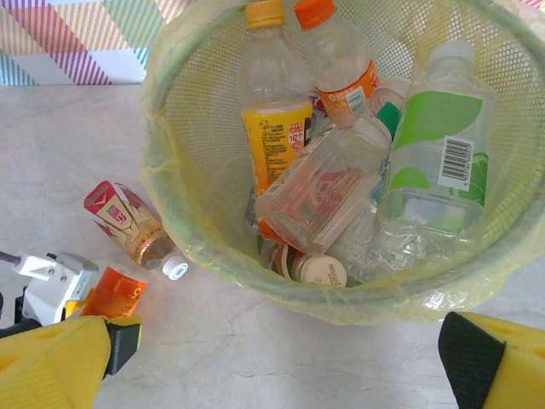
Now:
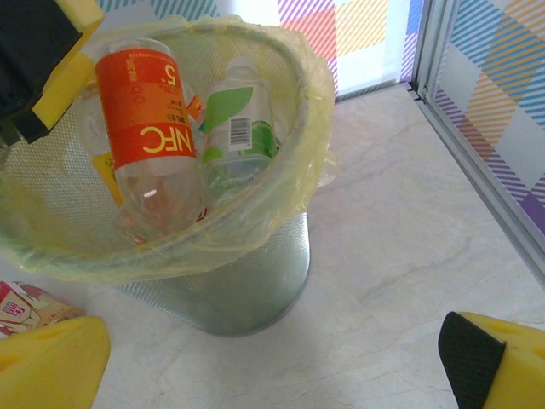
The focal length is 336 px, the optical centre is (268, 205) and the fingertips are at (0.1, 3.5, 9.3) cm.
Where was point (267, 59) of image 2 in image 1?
[500, 52]
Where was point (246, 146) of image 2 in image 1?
[462, 185]
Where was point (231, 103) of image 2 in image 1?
[450, 115]
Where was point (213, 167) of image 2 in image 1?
[408, 197]
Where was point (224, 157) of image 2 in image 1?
[430, 189]
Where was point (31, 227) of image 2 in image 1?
[187, 194]
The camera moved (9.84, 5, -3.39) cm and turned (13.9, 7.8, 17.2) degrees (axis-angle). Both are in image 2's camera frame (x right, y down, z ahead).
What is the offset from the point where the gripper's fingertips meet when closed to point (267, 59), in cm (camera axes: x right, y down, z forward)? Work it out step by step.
Match in image 1: (500, 52)
Lens distortion: small
With the camera's turn undone = (500, 52) rotated by (-13.9, -7.8, -17.2) degrees = (387, 103)
Shift in x = 387 - 267 = 120 px
Pixels from centre = 387 - 268 = 119 px
Depth = (focal length * move right - pixels from centre * move ahead) / shift = (336 * 9.84 - 119 * (-3.39)) / 120 = (3306.24 - (-403.41)) / 120 = 3709.65 / 120 = 30.9 cm
Right of the camera ≈ -0.1 cm
Down from the camera ≈ -13.6 cm
From the fingertips = (right, down, depth) - fingertips = (-0.1, -13.6, 30.9) - (0.1, 3.5, 9.3) = (-0.2, -17.1, 21.6) cm
Is that point where the fingertips would close? no
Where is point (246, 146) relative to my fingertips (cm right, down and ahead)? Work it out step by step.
Match in image 1: (462, 185)
Lens distortion: small
With the camera's turn undone = (462, 185) rotated by (-13.9, -7.8, -17.2) degrees = (403, 218)
Shift in x = 403 - 246 = 157 px
Pixels from centre = 403 - 268 = 135 px
Depth = (focal length * move right - pixels from centre * move ahead) / shift = (336 * 9.84 - 135 * (-3.39)) / 157 = (3306.24 - (-457.65)) / 157 = 3763.89 / 157 = 24.0 cm
Right of the camera = (x - centre x) * depth / focal length = (246 - 268) * 24.0 / 336 = -1.6 cm
Down from the camera = (y - centre y) * depth / focal length = (146 - 205) * 24.0 / 336 = -4.2 cm
From the fingertips = (right, down, depth) - fingertips = (-1.6, -4.2, 24.0) - (0.1, 3.5, 9.3) = (-1.7, -7.7, 14.7) cm
Is that point where the fingertips would close? no
